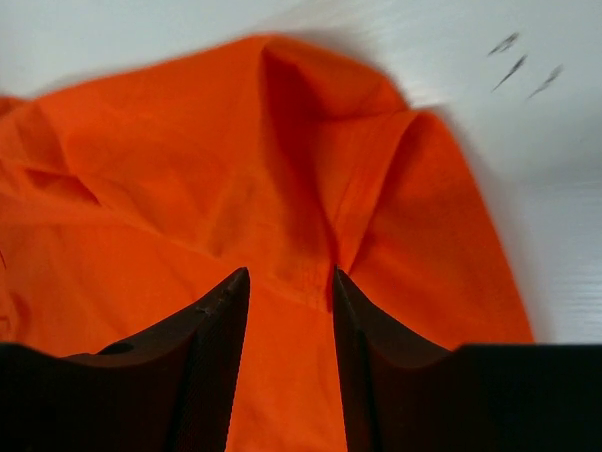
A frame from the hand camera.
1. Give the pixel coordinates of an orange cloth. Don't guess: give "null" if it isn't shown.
x=286, y=240
